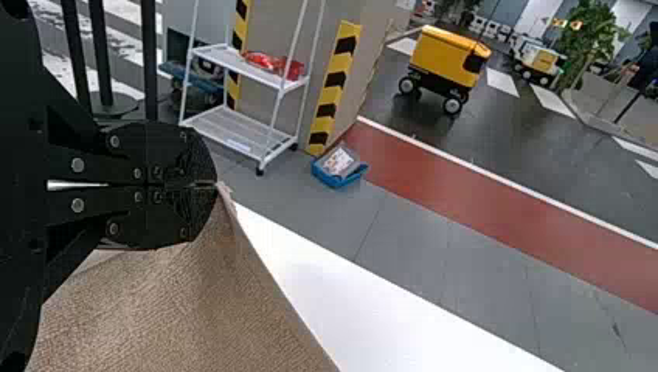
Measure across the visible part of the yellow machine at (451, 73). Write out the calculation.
Physical size ≈ 70.3 cm
Edges: (412, 56), (475, 83)
Size in pixels = √((475 - 412)² + (83 - 56)²) = 69 px
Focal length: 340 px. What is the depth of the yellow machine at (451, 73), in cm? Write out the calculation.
Depth = focal length × physical size / size in pixels = 340 × 70.3 / 69 = 346.4 cm
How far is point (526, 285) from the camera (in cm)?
166.3
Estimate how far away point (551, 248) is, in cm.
200.8
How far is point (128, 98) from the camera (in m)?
2.029
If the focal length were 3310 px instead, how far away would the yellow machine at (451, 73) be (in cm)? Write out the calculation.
Depth = focal length × physical size / size in pixels = 3310 × 70.3 / 69 = 3372.4 cm
